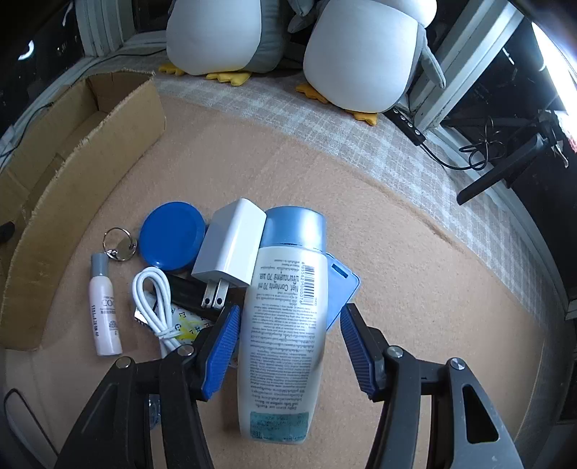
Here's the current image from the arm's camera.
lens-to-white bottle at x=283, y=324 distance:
10.7 cm
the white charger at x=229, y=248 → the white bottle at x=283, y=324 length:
4.8 cm
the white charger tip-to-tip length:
6.6 cm
